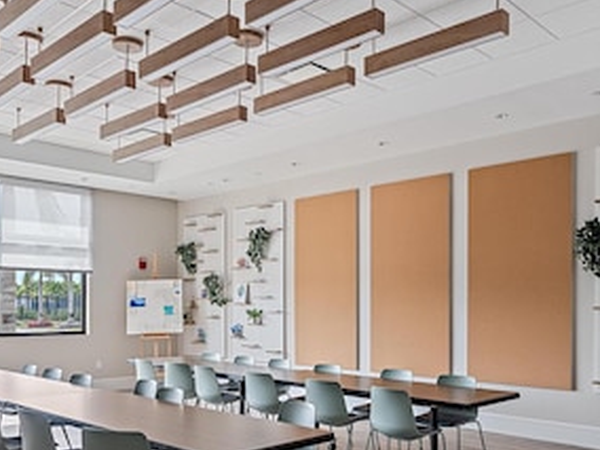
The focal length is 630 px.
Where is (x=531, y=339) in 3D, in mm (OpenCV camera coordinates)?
(2427, 1195, 6304)

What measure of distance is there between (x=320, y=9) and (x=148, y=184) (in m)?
5.72

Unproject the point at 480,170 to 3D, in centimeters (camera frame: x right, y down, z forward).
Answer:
(203, -59, 700)

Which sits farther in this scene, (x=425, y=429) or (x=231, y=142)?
(x=231, y=142)

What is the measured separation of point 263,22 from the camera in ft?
13.6

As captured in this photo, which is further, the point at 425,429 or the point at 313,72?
the point at 313,72

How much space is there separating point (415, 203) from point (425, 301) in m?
1.18

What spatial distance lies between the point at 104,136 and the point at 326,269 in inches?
132

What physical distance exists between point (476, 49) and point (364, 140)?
6.44 feet

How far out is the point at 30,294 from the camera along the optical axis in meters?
9.61

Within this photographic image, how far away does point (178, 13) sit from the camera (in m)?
5.05

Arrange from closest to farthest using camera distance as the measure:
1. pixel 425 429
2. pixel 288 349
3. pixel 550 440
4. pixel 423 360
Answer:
1. pixel 425 429
2. pixel 550 440
3. pixel 423 360
4. pixel 288 349

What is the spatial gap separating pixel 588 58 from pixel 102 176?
6.72 metres

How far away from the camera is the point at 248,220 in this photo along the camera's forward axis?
9.72 metres

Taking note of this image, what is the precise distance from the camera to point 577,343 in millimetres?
6008

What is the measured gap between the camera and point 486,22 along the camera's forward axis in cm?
416

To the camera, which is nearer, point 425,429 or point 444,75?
point 425,429

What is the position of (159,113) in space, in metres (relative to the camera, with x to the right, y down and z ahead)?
(-1.22, -0.96, 5.89)

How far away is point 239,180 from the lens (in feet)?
30.8

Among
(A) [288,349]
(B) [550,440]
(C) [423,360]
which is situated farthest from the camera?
(A) [288,349]

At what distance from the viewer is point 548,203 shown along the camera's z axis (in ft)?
20.9

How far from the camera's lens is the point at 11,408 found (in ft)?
14.8

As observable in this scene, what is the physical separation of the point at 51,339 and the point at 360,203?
513cm
